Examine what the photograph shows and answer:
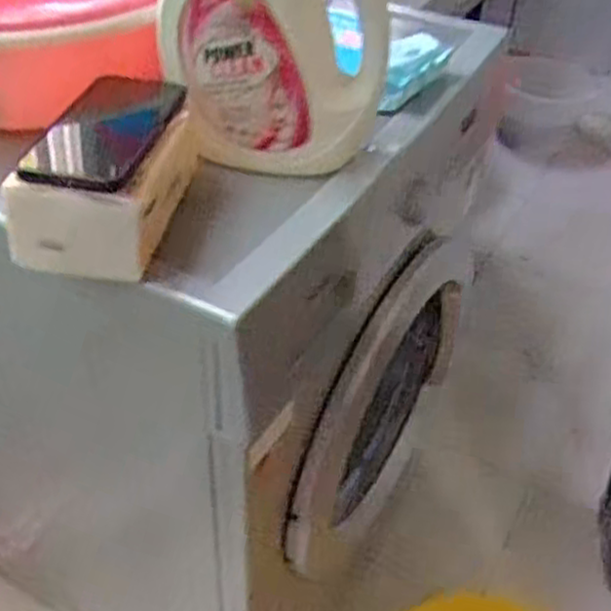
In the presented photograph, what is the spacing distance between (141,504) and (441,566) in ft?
1.793

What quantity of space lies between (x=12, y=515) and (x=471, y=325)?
42.32 inches

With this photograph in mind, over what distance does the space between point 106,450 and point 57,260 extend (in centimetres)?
56.2

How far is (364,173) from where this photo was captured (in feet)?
2.145

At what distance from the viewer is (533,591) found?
1.306 m

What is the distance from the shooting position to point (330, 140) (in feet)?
2.040

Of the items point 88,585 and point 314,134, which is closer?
point 314,134

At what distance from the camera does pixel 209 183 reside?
636mm

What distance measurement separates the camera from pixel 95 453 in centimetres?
102.3

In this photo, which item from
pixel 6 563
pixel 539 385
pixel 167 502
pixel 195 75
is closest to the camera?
pixel 195 75

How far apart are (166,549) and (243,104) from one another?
74.3 centimetres

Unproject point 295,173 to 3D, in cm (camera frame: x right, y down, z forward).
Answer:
(-0.9, -11.3, 63.7)

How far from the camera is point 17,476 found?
1.068 meters

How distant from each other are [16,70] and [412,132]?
1.268 ft

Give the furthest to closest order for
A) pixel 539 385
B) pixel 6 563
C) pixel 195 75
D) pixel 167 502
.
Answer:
pixel 539 385 > pixel 6 563 > pixel 167 502 > pixel 195 75

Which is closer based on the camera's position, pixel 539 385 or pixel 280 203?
pixel 280 203

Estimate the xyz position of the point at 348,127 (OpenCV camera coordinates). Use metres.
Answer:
(0.036, -0.152, 0.629)

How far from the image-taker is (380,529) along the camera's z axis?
1.272 m

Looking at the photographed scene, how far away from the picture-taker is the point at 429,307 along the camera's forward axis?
90.6 centimetres

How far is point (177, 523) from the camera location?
3.568 ft

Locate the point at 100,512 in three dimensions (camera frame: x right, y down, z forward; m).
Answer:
(-0.302, 0.304, 1.091)

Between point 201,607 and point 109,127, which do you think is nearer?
point 109,127

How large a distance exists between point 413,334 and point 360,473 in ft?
0.721
